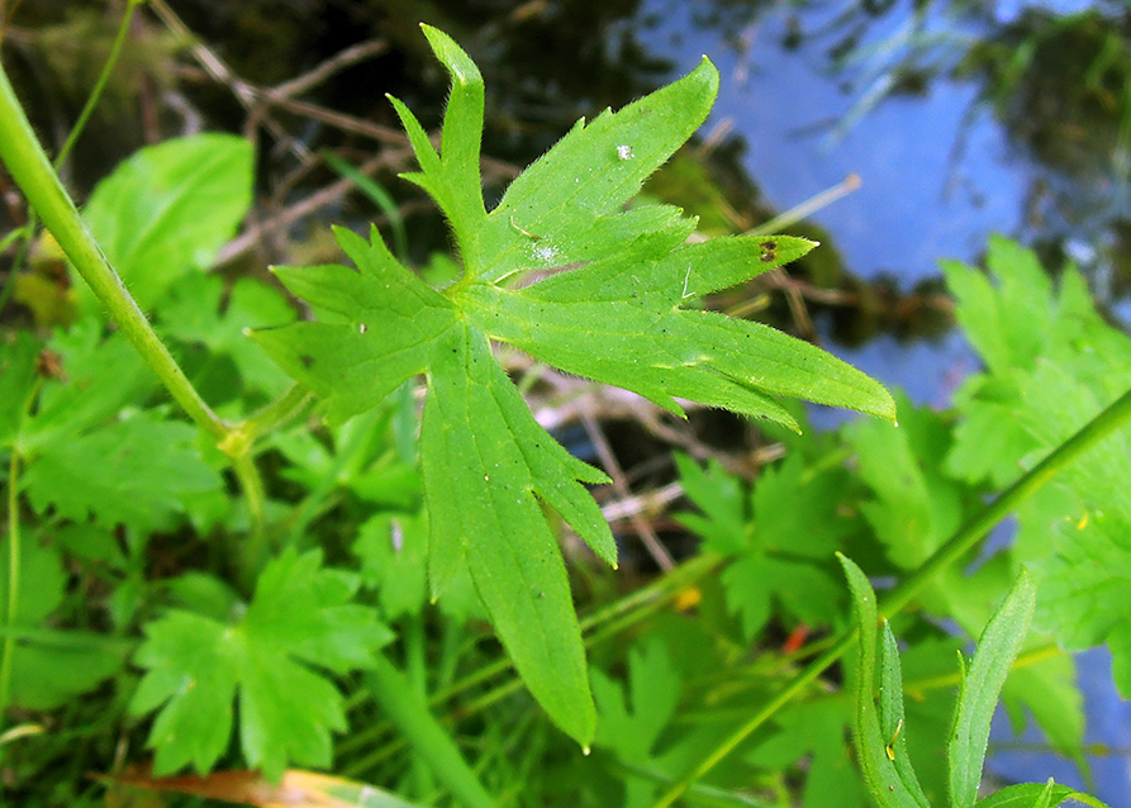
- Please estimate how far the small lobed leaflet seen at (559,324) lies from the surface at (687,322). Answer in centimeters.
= 1.4
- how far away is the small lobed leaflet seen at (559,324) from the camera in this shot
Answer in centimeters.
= 10.8
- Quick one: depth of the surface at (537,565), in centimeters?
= 10.0
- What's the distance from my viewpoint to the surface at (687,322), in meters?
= 0.107
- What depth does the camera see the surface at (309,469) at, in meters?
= 0.157
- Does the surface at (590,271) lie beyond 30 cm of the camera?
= no
